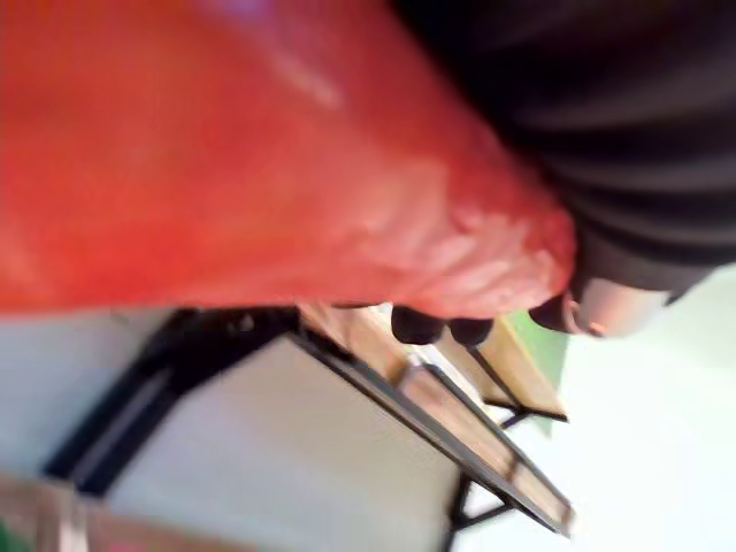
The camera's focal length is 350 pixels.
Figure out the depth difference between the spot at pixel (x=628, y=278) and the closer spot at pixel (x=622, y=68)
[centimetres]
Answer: 5.1 cm
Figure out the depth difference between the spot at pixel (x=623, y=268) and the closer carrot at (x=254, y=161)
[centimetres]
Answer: 4.6 cm
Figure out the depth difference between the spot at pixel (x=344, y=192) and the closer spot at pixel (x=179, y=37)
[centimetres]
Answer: 2.1 cm
